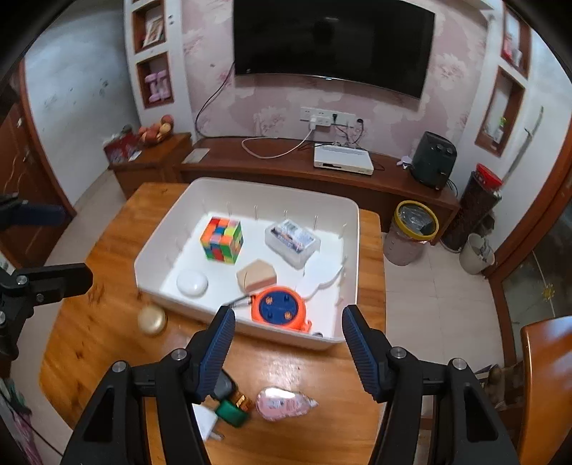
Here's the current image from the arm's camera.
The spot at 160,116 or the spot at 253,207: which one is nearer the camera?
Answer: the spot at 253,207
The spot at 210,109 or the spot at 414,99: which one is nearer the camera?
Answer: the spot at 414,99
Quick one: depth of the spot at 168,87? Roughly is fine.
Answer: 96 centimeters
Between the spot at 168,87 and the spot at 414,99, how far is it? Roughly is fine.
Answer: 153 centimeters
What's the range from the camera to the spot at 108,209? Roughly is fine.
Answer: 141 centimeters
